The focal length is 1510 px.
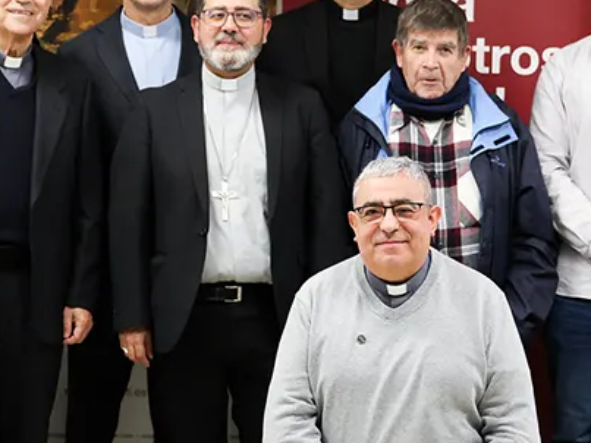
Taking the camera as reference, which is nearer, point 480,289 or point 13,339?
point 480,289

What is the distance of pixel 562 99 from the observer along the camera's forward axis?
13.7ft

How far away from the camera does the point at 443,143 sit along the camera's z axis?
3.95 meters

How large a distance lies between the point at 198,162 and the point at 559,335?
1.09 m

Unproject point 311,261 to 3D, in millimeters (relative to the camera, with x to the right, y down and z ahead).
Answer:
(43, 107, 4013)

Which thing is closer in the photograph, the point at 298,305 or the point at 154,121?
the point at 298,305

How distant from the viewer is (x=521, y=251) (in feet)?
13.1

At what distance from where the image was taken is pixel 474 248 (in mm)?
3918

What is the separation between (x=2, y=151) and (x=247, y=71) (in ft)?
2.22

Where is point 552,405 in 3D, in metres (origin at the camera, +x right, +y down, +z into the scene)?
(0.76, 0.54, 4.40)

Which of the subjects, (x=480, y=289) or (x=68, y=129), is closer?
(x=480, y=289)

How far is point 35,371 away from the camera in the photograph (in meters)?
3.99

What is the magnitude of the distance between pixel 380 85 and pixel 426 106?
0.19 metres

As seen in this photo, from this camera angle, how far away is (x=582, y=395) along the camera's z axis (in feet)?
13.3

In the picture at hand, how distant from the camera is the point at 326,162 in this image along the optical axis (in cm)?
403

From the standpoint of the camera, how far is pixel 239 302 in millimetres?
3972

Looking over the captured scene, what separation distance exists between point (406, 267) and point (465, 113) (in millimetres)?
878

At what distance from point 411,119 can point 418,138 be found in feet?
0.19

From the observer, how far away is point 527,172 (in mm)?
4009

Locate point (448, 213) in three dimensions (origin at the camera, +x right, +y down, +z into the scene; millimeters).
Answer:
(398, -21, 3911)

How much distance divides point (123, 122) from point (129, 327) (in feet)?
1.88
